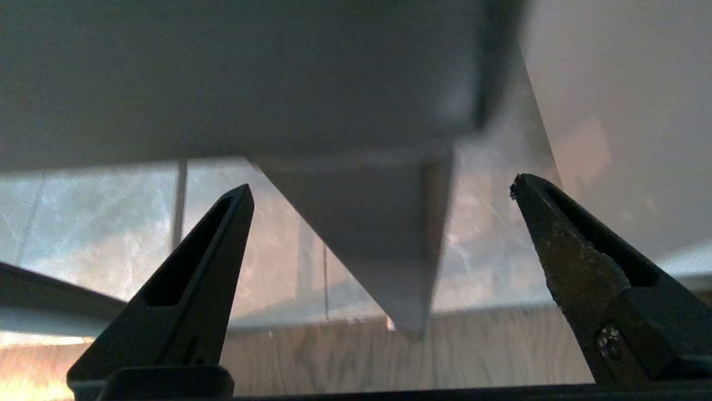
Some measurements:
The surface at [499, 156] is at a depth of 60.8 cm.
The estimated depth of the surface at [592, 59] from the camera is 35.8 cm.
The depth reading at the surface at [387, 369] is 51.1 cm.
